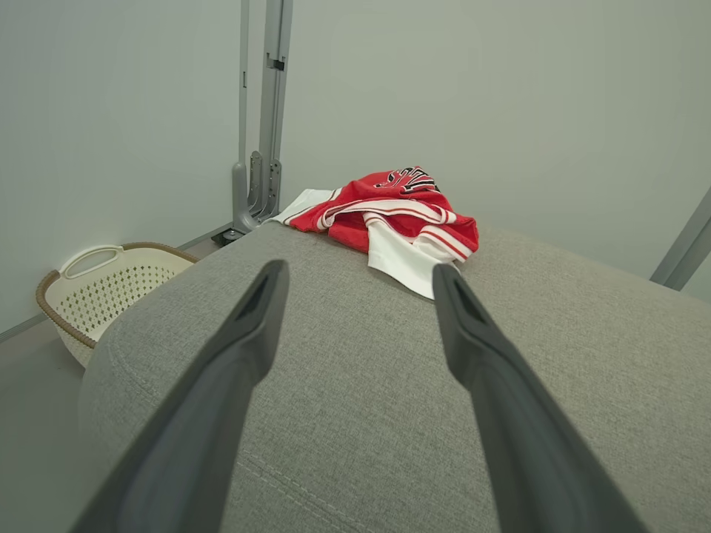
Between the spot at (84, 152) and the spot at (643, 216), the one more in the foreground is the spot at (84, 152).
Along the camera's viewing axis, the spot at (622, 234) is 720 millimeters out.
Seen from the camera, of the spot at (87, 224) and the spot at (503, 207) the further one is the spot at (503, 207).
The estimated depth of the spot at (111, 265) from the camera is 667 millimeters.
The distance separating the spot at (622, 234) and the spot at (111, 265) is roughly 1011 millimeters.
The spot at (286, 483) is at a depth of 210 millimeters.
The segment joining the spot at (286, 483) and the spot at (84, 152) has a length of 611 millimeters.
